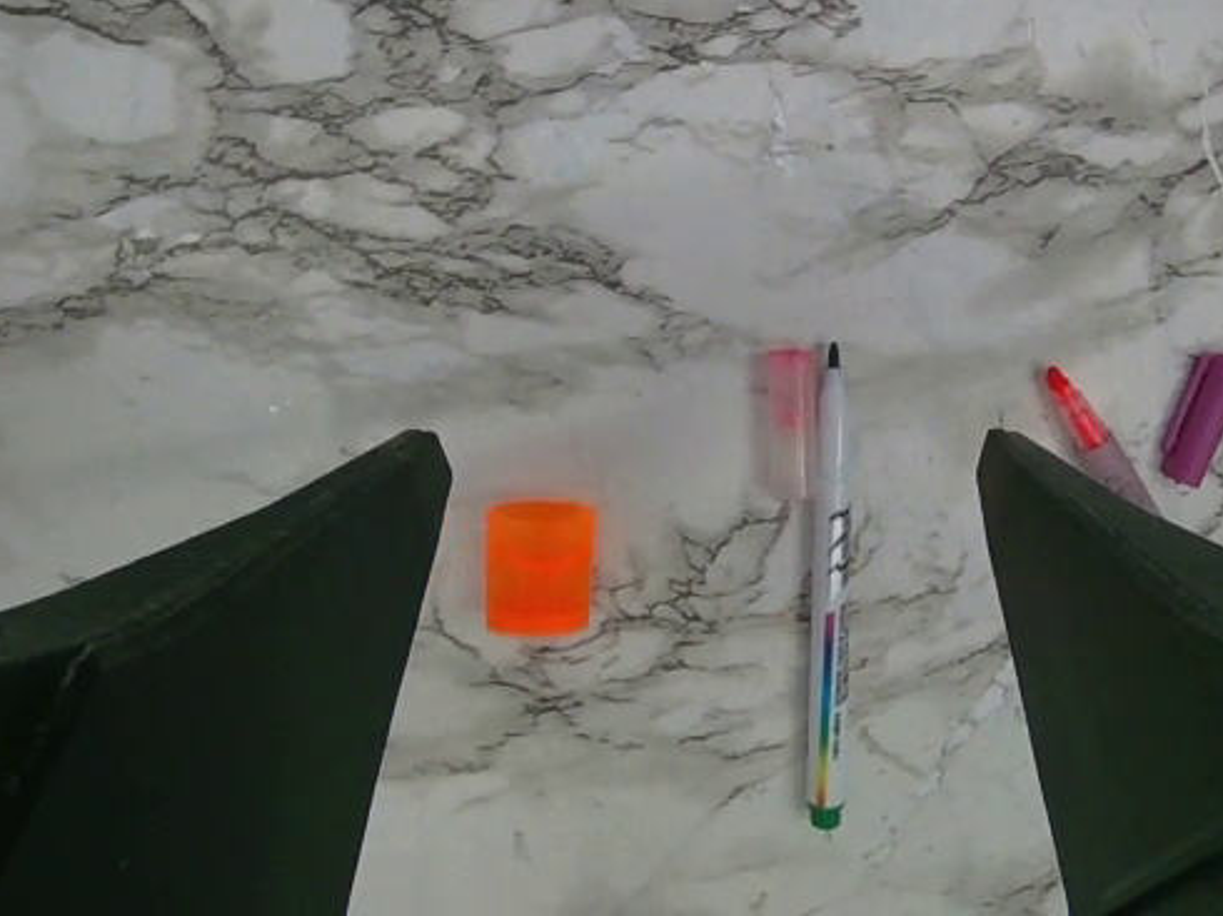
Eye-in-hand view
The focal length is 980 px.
A curtain drawn sideways across the camera's view hides the pink pen at (1086, 423) sooner than the slim whitish pen at (824, 592). Was it drawn from the right or left? Return JSON.
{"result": "right"}

If sunlight bounced off a mirror at the slim whitish pen at (824, 592) and landed on the pink pen at (1086, 423), which way in the frame would the reflected light travel, right or left? Return JSON.
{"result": "right"}

Reading this image like a line of Arabic text, which would you reach first, the orange cap at (542, 565) or the magenta cap at (1206, 418)? Return JSON.
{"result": "the magenta cap"}

After mirroring the image left-to-right, is the magenta cap at (1206, 418) on the right or left side? Return JSON.
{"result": "left"}

